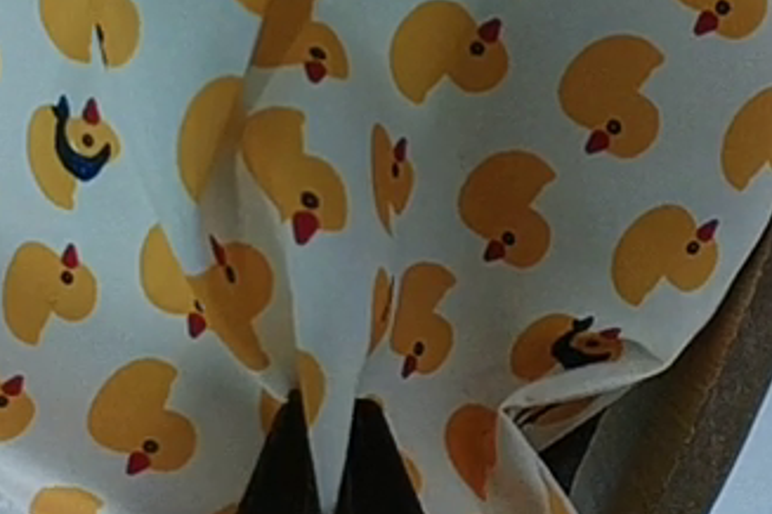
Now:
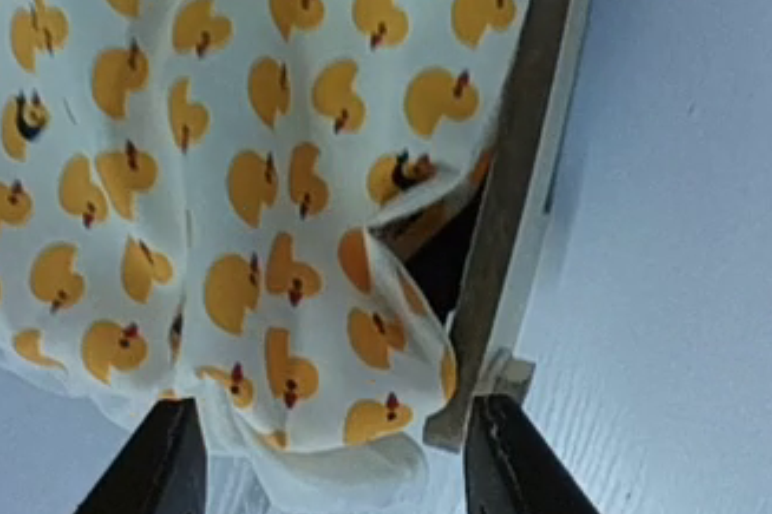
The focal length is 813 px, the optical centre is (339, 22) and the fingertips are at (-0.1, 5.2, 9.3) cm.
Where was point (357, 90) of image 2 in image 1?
[544, 208]
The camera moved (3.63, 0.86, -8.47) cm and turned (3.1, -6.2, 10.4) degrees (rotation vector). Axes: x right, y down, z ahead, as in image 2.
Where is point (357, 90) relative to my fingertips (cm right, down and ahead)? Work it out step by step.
In image 1: (544, 208)
Lens distortion: small
With the camera's turn undone = (544, 208) rotated by (-3.1, 6.2, -10.4) degrees = (680, 212)
Parallax in x = 680 - 357 = 323 px
Pixels from centre = 680 - 339 = 341 px
Depth = (focal length * move right - pixels from centre * move ahead) / parallax = (813 * 3.63 - 341 * (-8.47)) / 323 = (2951.19 - (-2888.27)) / 323 = 5839.46 / 323 = 18.1 cm
Right of the camera = (x - centre x) * depth / focal length = (357 - 339) * 18.1 / 813 = 0.4 cm
Down from the camera = (y - centre y) * depth / focal length = (90 - 22) * 18.1 / 813 = 1.5 cm
From the fingertips = (right, down, depth) - fingertips = (0.4, 1.5, 18.1) - (-0.1, 5.2, 9.3) = (0.5, -3.7, 8.8) cm
Between the fingers? no
